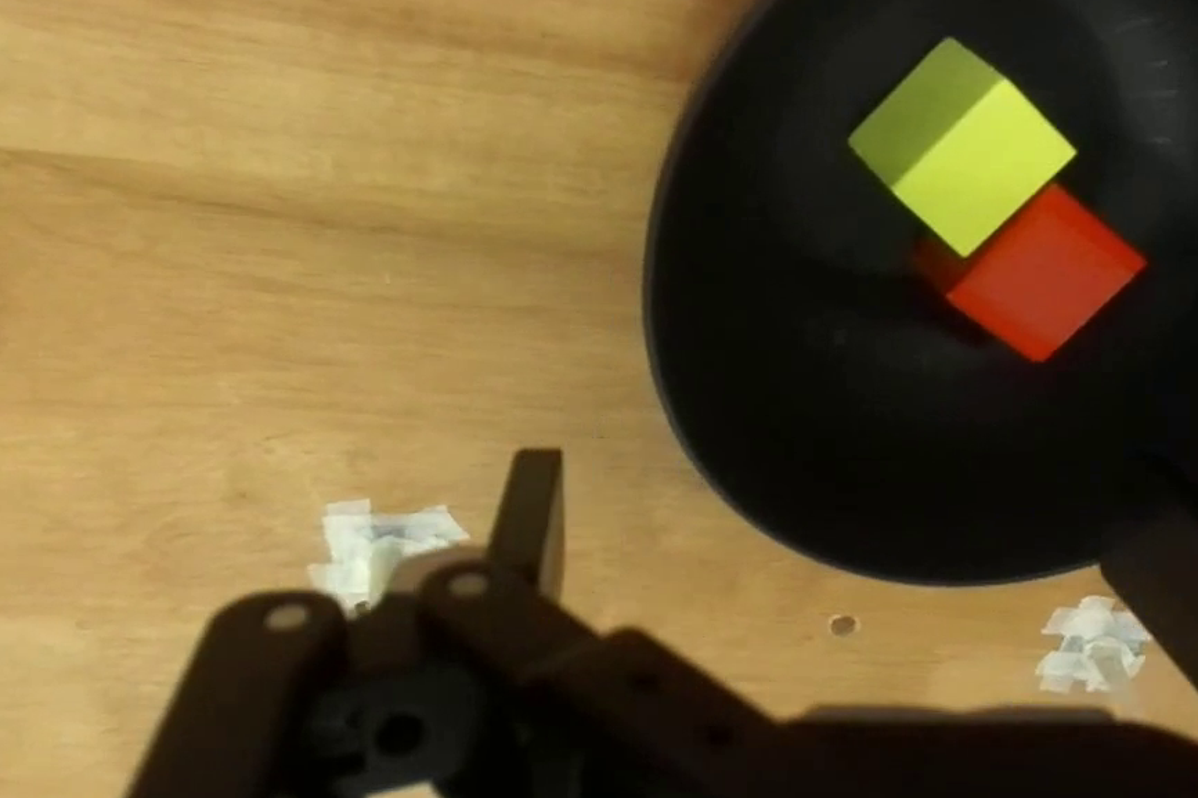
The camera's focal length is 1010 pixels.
[request] 2.7 centimeters wide hole, the yellow cube at column 959, row 144 pass or not
(Y/N)
[reply] N
[request] Work out how far the orange cube at column 1052, row 268 is from the camera's viewpoint. Give it in centimetres. Round it. Just the number.
[reply] 24
[request] Please determine how far apart the orange cube at column 1052, row 268 and the yellow cube at column 959, row 144 are. Give it in centimetres. Round it. Just the number.
[reply] 4
